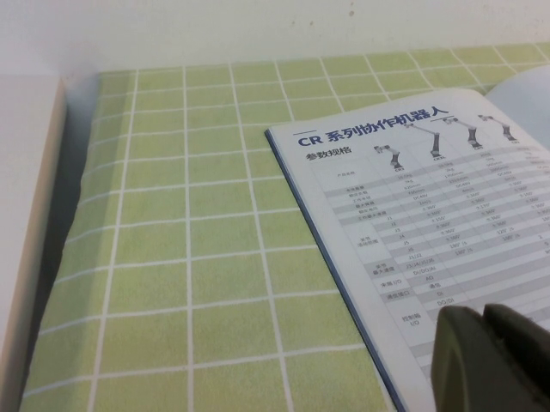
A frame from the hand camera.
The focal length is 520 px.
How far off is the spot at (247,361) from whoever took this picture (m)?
0.286
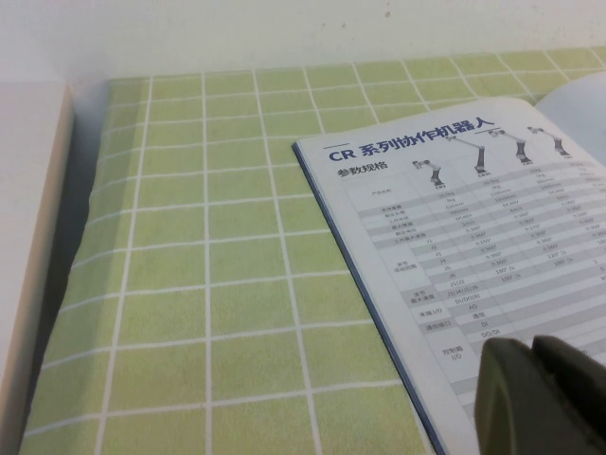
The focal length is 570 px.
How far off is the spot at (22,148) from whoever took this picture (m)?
0.483
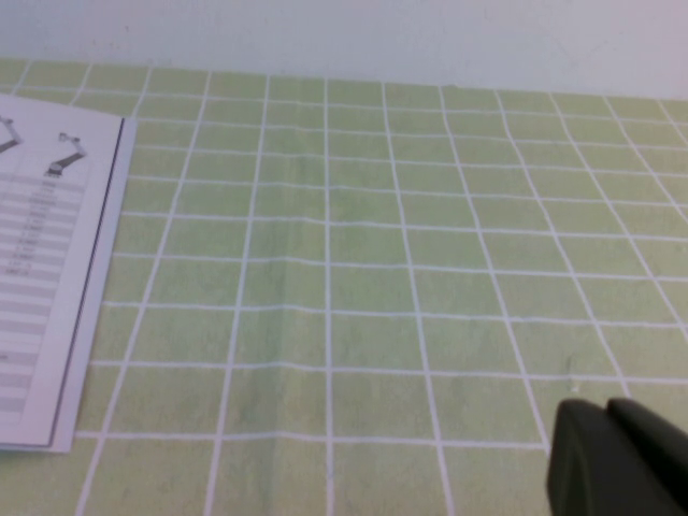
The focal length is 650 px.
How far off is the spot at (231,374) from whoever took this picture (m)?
0.310
